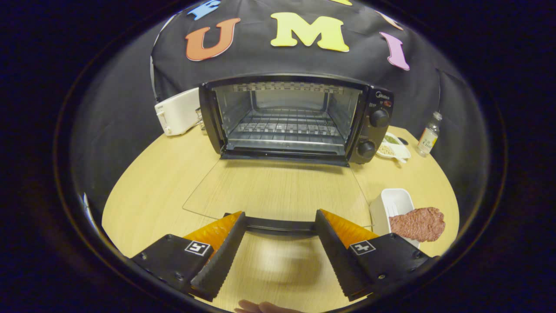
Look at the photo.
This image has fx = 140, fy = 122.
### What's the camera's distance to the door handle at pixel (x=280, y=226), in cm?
Close to 14.6 cm.

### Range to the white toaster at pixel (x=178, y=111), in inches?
Its depth is about 15.1 in.

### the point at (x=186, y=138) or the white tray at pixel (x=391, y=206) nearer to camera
The white tray at pixel (x=391, y=206) is closer.

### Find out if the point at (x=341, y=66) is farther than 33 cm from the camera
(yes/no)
yes

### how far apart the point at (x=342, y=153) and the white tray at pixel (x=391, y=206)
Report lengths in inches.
Estimated: 6.7 in.

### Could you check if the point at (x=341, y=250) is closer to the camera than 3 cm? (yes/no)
no

